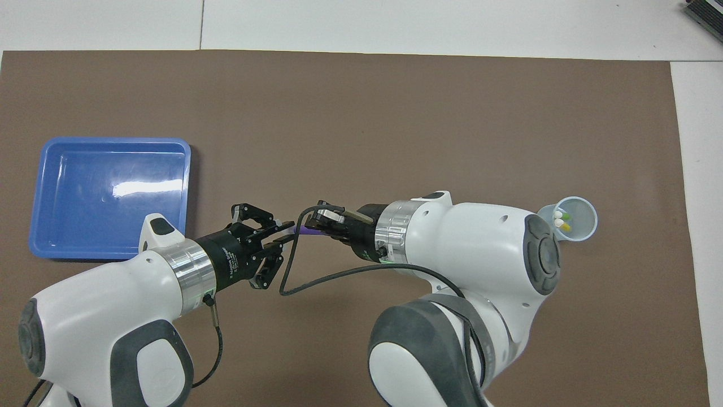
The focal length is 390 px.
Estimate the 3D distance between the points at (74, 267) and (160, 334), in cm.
61.5
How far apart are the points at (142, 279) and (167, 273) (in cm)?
2.5
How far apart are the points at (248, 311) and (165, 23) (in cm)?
71.7
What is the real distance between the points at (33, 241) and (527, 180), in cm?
110.3
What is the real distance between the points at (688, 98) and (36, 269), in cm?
155.6
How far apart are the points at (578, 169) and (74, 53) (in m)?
1.226
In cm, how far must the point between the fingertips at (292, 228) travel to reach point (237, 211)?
11.1
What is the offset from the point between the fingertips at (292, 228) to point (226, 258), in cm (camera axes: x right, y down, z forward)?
-5.8, 2.8, -14.8
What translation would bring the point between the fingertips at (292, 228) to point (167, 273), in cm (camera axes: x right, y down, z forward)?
-10.1, 3.6, -21.5
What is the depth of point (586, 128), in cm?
92.1
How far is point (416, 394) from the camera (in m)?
0.313
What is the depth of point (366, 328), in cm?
84.6
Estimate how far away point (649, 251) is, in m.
0.870
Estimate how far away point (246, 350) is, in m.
0.828
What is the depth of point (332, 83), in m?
0.928
